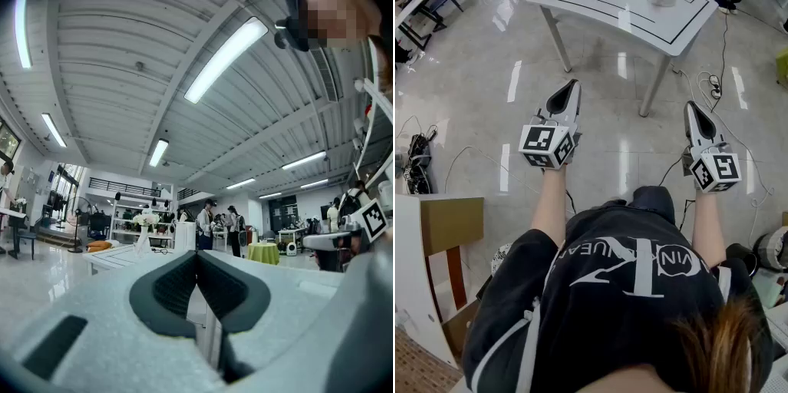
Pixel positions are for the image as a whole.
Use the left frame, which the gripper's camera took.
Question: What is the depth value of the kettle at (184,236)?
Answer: around 71 cm

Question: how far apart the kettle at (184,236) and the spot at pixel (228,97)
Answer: around 208 cm

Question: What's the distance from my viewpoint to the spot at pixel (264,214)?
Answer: around 480 cm

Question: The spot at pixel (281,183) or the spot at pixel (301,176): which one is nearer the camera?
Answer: the spot at pixel (301,176)

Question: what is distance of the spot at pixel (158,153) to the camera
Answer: around 242 cm

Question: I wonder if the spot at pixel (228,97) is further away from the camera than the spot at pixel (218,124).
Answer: no

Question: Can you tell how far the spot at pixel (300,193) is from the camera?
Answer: around 432 cm

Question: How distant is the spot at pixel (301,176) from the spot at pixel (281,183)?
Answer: around 96 cm

